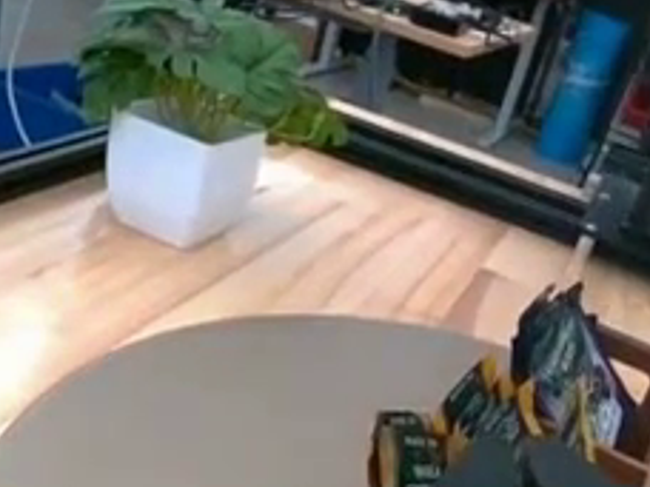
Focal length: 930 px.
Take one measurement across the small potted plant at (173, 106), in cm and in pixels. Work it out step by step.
Real span ≈ 11.6 cm
Edge pixels: (110, 149), (283, 34)
Span in pixels = √((283 − 110)² + (149 − 34)²) = 208 px
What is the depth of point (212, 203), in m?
0.533
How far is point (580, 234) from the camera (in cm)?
74.8
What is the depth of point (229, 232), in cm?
57.6
